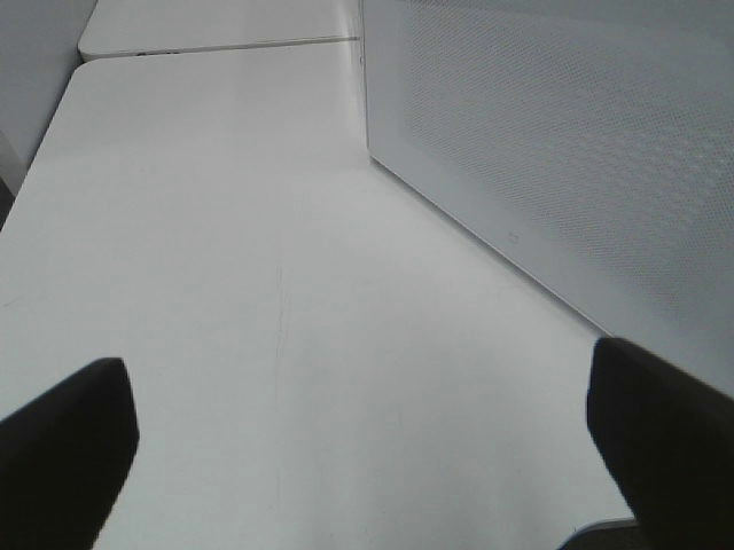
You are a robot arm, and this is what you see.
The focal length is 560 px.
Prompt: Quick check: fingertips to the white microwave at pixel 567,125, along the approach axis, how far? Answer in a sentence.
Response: The forward offset of the white microwave at pixel 567,125 from the gripper's fingertips along the gripper's axis is 24.1 cm.

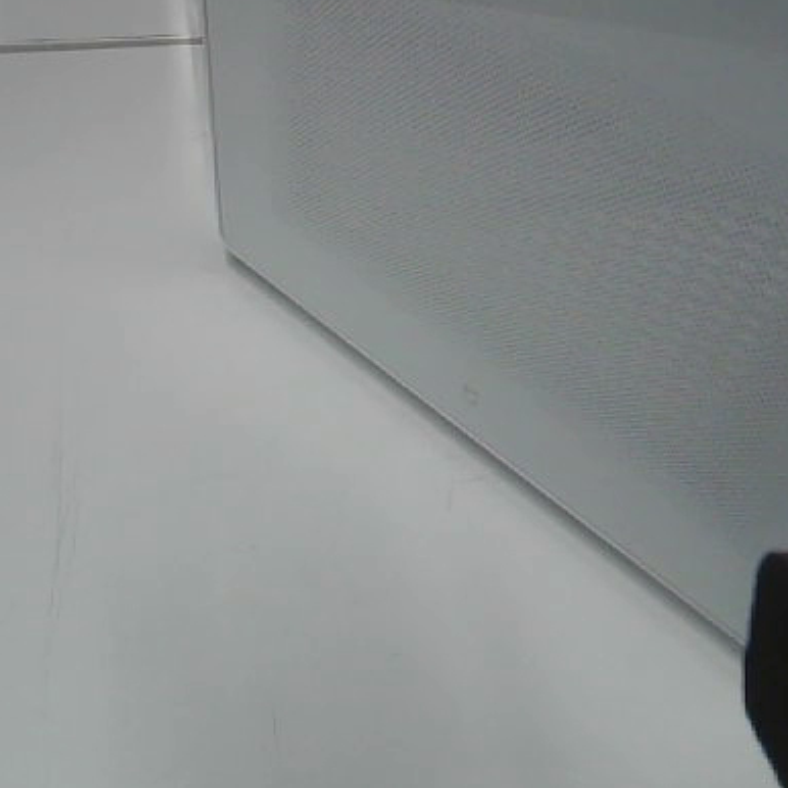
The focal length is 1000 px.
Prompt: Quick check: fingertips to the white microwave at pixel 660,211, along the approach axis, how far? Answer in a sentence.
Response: The forward offset of the white microwave at pixel 660,211 from the gripper's fingertips along the gripper's axis is 21.5 cm.

